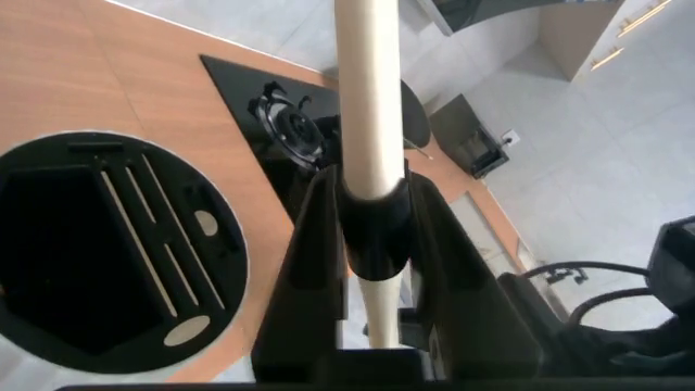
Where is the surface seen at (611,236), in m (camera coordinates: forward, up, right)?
(1.619, -0.166, 1.224)

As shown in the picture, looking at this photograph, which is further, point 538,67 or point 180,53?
point 538,67

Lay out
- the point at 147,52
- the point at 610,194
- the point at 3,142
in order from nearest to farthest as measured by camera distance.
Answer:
the point at 3,142 < the point at 147,52 < the point at 610,194

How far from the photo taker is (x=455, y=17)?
0.955 metres

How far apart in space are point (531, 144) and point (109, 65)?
177.2 cm

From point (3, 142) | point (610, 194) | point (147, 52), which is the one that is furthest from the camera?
point (610, 194)

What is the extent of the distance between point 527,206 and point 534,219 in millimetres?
73

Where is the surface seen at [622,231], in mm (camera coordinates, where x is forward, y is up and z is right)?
(1601, -145, 1260)

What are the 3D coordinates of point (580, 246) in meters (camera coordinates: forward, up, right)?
(1.670, -0.218, 1.110)

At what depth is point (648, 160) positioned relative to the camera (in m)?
1.553

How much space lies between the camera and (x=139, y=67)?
1.677 feet

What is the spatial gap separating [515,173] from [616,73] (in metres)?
0.604

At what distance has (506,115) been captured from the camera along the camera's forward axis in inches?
70.07

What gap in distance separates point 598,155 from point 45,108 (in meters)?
1.954

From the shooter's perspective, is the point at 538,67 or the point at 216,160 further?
the point at 538,67

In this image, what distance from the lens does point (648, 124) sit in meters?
1.545

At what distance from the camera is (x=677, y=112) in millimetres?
1497

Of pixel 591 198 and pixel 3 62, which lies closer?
pixel 3 62

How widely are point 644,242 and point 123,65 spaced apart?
6.563ft

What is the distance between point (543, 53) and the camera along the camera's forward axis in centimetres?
169.1

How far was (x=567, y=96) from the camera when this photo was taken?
1.667 m

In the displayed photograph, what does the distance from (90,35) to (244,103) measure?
26.0cm

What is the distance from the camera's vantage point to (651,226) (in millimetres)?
1555
